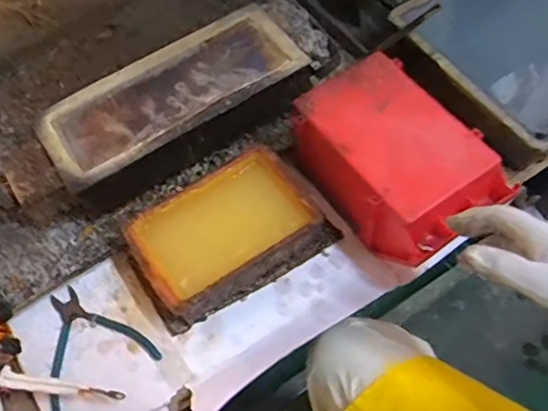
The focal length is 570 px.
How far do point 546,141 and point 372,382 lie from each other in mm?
363

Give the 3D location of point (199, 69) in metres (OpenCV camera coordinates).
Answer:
(-0.097, -0.178, 0.745)

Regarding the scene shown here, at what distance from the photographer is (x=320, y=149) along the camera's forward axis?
66.4 centimetres

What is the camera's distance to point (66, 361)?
647 mm

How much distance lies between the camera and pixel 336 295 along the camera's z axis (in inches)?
26.04

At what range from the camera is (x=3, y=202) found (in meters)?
0.70

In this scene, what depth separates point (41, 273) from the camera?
27.78 inches

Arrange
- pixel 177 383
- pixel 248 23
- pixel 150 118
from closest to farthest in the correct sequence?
1. pixel 177 383
2. pixel 150 118
3. pixel 248 23

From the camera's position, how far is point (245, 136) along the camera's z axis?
78.8cm

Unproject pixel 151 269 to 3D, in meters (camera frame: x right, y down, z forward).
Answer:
(-0.133, 0.069, 0.619)

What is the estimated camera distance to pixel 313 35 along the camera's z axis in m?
0.75

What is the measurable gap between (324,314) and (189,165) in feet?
0.91

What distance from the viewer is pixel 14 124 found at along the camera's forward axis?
829 millimetres

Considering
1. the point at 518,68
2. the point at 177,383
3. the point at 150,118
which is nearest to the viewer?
the point at 177,383

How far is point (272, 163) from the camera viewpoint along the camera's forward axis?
2.283 feet

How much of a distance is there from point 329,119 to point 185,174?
22.6 centimetres

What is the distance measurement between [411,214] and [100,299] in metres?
0.38

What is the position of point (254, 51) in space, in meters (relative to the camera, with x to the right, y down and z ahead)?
(-0.026, -0.208, 0.765)

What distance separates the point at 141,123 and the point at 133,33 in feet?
0.95

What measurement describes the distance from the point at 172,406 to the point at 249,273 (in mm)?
167

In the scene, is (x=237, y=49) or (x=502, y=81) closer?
(x=237, y=49)

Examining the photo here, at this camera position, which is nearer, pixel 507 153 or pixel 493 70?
pixel 507 153

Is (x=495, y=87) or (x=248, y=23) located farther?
(x=495, y=87)
